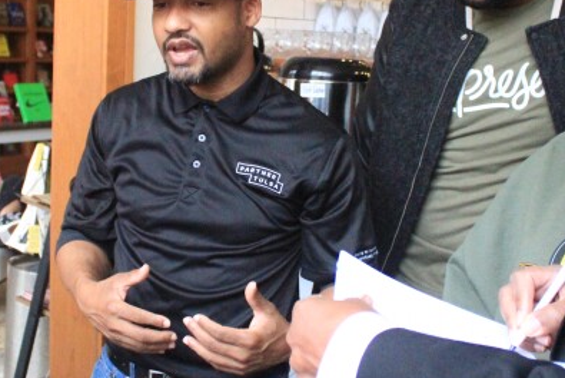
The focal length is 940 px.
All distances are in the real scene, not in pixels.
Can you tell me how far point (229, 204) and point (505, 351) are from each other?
119cm

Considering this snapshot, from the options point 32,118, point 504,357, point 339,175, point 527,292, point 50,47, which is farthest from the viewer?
point 50,47

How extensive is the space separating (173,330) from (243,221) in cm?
28

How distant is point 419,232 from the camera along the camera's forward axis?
2.33m

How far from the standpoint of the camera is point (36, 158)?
4.14m

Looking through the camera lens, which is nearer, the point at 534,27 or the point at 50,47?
the point at 534,27

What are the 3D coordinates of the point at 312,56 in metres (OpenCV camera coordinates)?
(0.11, -0.48, 3.37)

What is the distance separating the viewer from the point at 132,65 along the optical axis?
10.2 ft

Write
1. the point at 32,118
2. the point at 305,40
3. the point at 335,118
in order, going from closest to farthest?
the point at 335,118, the point at 305,40, the point at 32,118

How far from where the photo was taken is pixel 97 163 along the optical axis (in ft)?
7.28

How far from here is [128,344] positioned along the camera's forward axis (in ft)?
6.49

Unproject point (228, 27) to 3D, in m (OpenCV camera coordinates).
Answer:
(-0.12, -0.36, 2.10)

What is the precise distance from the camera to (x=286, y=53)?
375 centimetres

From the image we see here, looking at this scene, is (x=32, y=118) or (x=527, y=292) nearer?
(x=527, y=292)

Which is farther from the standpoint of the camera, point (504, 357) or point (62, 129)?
point (62, 129)

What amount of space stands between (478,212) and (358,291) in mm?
1023

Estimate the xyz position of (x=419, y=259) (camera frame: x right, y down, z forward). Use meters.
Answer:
(0.34, 0.17, 2.35)

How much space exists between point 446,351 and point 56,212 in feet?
8.34

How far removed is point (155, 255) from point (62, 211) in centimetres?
125

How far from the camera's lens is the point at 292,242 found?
6.99 feet

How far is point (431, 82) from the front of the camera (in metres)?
2.30

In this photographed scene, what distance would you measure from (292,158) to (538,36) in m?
0.64

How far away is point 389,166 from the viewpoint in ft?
7.73
